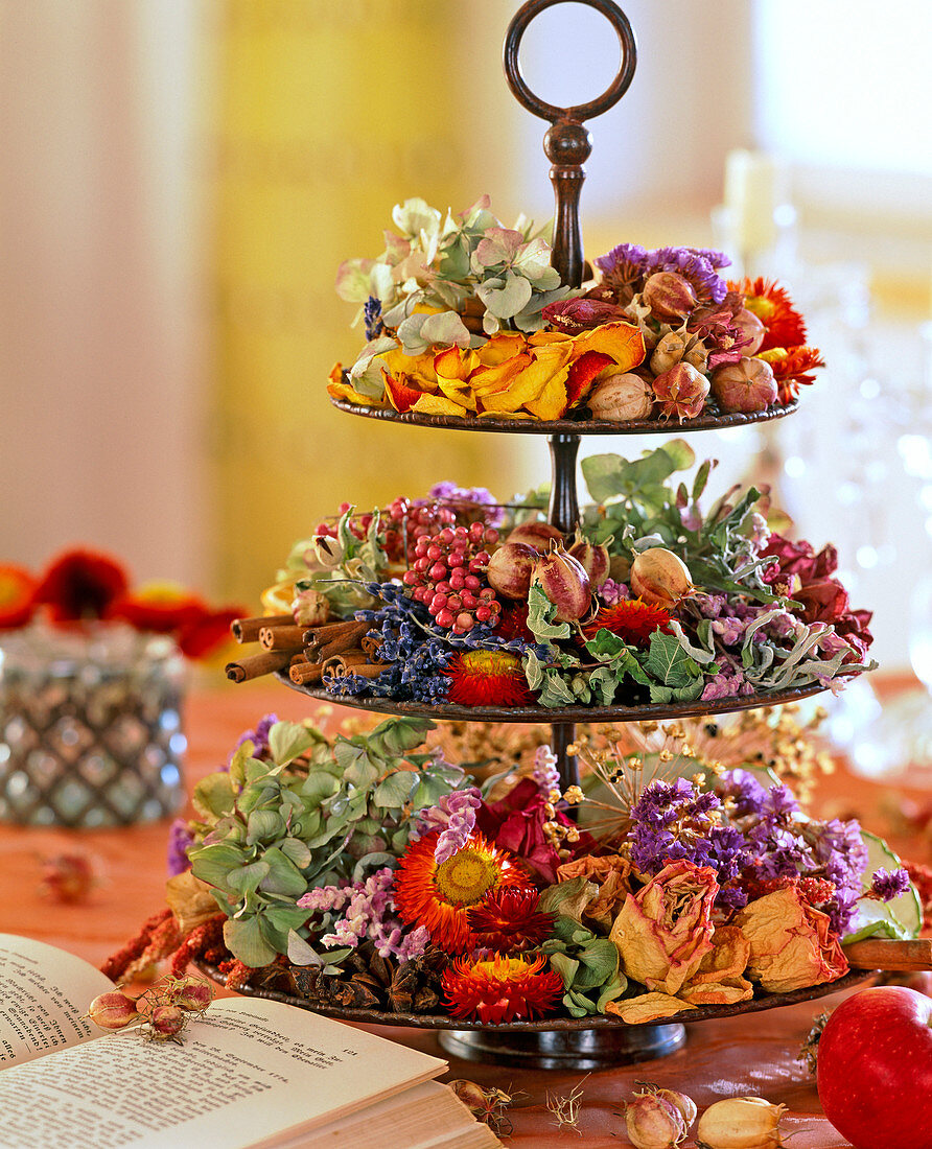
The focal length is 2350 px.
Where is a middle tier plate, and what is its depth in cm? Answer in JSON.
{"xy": [556, 712], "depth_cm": 96.1}
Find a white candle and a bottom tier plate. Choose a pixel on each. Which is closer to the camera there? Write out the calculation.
White candle: pixel (751, 197), depth ≈ 149.0 cm
Bottom tier plate: pixel (562, 1031), depth ≈ 98.6 cm
Comparison: 98.6 < 149.0
Answer: bottom tier plate
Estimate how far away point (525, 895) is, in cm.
99.1
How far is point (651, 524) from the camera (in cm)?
108.7
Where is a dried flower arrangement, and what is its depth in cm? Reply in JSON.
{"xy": [519, 877], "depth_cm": 100.2}
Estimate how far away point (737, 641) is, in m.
0.996
